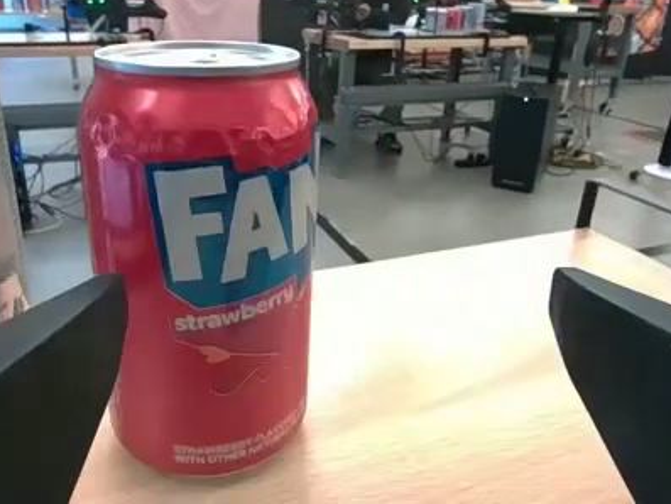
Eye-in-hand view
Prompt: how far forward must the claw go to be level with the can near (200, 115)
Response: Approx. 3.0 centimetres.

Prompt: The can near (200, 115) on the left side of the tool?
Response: Yes.

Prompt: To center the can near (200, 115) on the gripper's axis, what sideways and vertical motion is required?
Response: Left: 3.0 centimetres and up: 3.1 centimetres.

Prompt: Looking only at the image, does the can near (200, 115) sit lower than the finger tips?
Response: No.

